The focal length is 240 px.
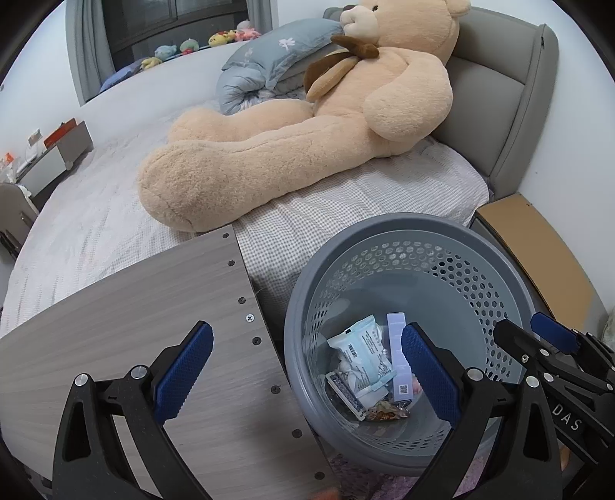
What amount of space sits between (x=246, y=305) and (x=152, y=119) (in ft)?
5.52

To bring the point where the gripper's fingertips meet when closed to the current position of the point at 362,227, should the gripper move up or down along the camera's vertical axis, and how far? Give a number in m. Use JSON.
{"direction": "up", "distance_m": 0.066}

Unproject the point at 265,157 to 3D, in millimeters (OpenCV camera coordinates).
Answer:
(-79, -186, 407)

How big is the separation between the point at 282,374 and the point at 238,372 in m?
0.04

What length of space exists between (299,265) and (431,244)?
0.23 meters

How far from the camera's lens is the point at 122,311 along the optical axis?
8.57 inches

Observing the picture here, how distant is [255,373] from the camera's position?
0.601ft

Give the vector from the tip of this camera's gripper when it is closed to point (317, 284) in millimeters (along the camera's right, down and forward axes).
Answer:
(9, -9, 89)

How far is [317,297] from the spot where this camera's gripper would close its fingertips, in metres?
0.10

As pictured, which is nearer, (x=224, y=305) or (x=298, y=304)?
(x=298, y=304)

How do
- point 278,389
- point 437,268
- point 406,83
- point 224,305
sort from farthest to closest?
1. point 406,83
2. point 437,268
3. point 224,305
4. point 278,389

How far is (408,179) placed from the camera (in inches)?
21.02

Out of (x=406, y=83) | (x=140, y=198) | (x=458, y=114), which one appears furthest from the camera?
(x=458, y=114)

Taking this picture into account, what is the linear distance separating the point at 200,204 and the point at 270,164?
15.3 cm

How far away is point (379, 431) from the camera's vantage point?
0.980ft

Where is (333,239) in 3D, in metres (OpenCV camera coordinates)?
(0.025, -0.018, 0.233)

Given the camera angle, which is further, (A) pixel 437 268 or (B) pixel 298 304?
(A) pixel 437 268

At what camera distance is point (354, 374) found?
1.019ft

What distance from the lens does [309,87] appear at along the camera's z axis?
1.853 feet

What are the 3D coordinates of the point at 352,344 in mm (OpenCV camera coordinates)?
(63, 121, 312)

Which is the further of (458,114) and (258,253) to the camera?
(458,114)

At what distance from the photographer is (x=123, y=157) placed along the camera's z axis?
2.550 feet

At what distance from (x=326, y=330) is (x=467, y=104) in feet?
2.56

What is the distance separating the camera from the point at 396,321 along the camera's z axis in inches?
14.28

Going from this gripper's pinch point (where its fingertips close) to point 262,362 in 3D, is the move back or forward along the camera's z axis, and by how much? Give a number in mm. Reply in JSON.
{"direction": "forward", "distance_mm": 59}

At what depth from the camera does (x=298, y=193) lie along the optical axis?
0.50 m

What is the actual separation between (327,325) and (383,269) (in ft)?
0.34
